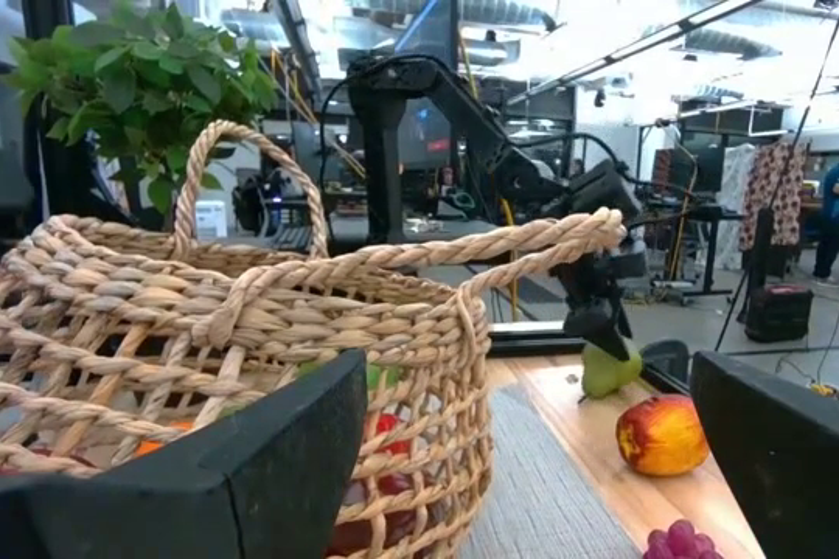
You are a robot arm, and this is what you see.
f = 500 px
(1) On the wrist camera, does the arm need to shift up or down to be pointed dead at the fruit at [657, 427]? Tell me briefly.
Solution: In the picture, down.
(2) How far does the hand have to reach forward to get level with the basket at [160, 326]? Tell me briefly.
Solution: Roughly 7.4 centimeters.
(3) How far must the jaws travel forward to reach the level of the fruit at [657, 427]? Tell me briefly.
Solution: About 29.1 centimeters, forward only.
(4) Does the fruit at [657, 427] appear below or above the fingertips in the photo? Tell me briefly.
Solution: The fruit at [657, 427] appears below the fingertips in the photo.
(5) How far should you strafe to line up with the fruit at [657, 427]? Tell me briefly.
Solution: Looks like 14.3 centimeters to the right.
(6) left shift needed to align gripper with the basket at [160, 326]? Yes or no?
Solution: yes
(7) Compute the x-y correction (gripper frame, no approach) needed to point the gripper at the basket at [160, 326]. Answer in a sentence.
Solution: The gripper should go 13.5 centimeters to the left and 2.6 centimeters down.
